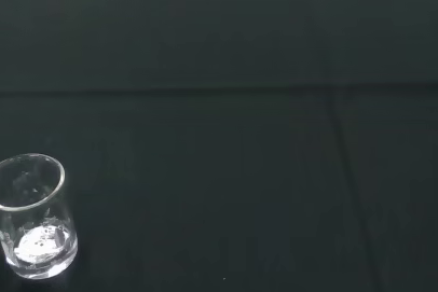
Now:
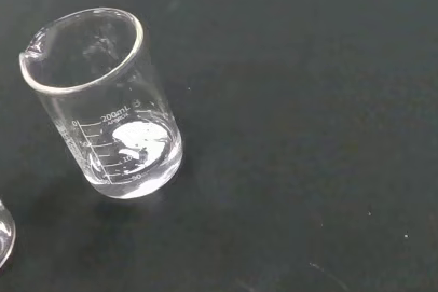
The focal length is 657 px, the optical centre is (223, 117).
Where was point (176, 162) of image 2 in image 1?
[74, 251]
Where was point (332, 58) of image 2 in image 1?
[169, 178]
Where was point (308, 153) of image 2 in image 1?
[162, 240]
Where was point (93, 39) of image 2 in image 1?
[22, 174]
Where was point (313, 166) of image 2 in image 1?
[166, 248]
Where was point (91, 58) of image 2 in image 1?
[19, 185]
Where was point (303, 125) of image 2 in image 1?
[157, 223]
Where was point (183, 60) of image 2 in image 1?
hidden
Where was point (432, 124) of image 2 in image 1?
[233, 217]
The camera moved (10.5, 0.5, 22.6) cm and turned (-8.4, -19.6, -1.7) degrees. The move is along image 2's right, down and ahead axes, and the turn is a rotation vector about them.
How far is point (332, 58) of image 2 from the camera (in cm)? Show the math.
Same point in image 1: (169, 178)
Lens distortion: small
With the camera's turn undone = (169, 178) rotated by (8.4, 19.6, 1.7) degrees = (398, 83)
Shift in x = 398 - 332 = 66 px
Pixels from centre = 398 - 223 = 175 px
Depth = (focal length * move right - pixels from centre * move ahead) / shift = (657 * 10.5 - 175 * 22.6) / 66 = (6898.5 - 3955) / 66 = 2943.5 / 66 = 44.6 cm
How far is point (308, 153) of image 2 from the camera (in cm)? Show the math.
Same point in image 1: (162, 240)
Lens distortion: small
With the camera's turn undone = (162, 240) rotated by (8.4, 19.6, 1.7) degrees = (388, 145)
Shift in x = 388 - 308 = 80 px
Pixels from centre = 388 - 223 = 165 px
Depth = (focal length * move right - pixels from centre * move ahead) / shift = (657 * 10.5 - 165 * 22.6) / 80 = (6898.5 - 3729) / 80 = 3169.5 / 80 = 39.6 cm
